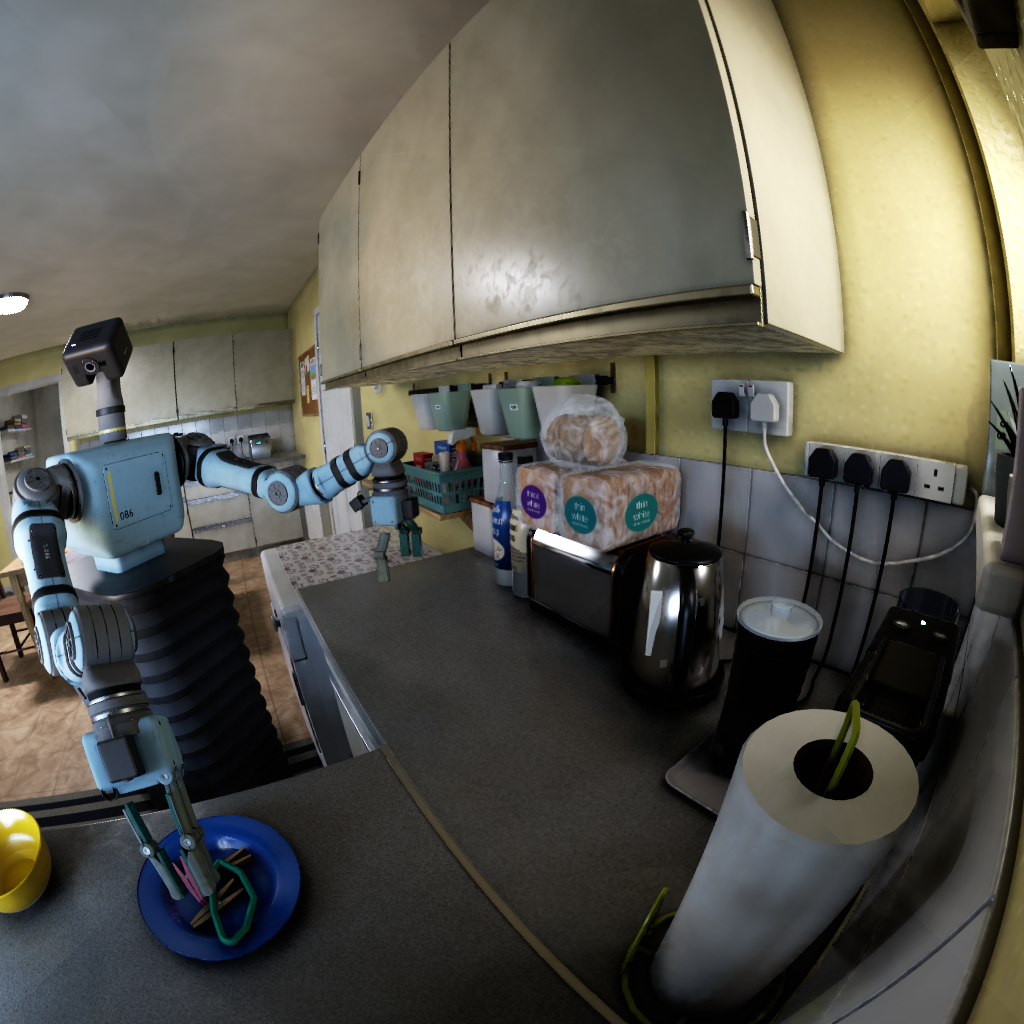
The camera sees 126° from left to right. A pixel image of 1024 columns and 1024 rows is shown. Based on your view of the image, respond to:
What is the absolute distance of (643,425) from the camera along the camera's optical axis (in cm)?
89.6

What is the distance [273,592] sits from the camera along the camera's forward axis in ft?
3.951

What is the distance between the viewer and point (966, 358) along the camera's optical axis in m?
0.380

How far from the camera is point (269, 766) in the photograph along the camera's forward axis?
883 millimetres

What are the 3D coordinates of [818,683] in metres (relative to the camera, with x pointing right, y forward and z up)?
(0.484, 0.591, -0.271)

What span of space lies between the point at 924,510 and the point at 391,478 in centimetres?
84.9

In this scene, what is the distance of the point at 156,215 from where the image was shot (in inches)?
55.94

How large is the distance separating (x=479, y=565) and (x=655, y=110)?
3.411ft

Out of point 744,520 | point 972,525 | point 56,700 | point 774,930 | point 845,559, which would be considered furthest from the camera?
point 56,700

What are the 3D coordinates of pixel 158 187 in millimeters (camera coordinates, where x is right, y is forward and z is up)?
(-1469, 1197, 1348)

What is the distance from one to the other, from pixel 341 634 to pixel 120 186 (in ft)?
6.543

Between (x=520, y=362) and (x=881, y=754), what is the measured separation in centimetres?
100.1

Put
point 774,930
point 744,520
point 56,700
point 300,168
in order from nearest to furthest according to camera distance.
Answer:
1. point 774,930
2. point 744,520
3. point 300,168
4. point 56,700

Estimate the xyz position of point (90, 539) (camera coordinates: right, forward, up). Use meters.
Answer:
(-0.748, 0.587, -0.049)

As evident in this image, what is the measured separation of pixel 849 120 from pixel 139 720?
3.714ft

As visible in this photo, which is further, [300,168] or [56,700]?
[56,700]

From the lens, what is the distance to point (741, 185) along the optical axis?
13.00 inches

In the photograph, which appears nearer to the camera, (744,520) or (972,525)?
(972,525)

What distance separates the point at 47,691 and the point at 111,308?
111.66 inches

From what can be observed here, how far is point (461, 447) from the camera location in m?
1.304

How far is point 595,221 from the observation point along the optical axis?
49.1cm

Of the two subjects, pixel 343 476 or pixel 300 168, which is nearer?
pixel 343 476

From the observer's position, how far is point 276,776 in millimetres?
903
